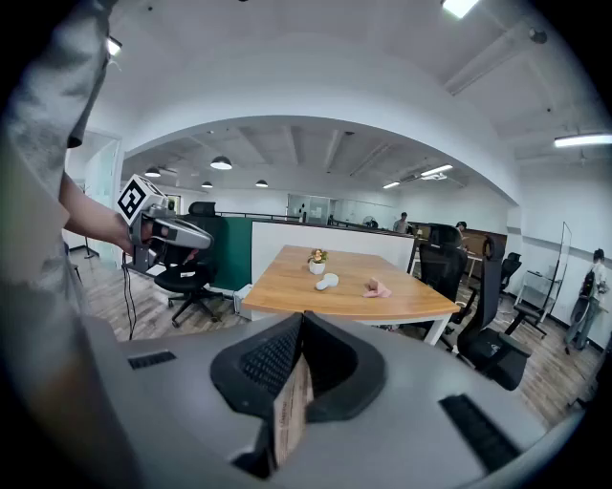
between the fan at (327, 282) and point (317, 112) which is further from camera
Point (317, 112)
Out of point (193, 319) and point (270, 140), which one is the farther away?
Point (270, 140)
Between point (358, 231) and the fan at (327, 282), how far is it? A rough figure will do.
Roughly 1.0 meters
For point (258, 306) and point (358, 231), which is farther from the camera?
Point (358, 231)
Point (195, 267) — depth? A rough figure will do.
Roughly 1.2 meters
Estimate the distance that separates point (270, 140) and point (193, 319). A rough figure will do.
Roughly 5.0 meters
Can you tell how far point (204, 314) is from the camera? A rough figure will do.
Roughly 1.2 meters
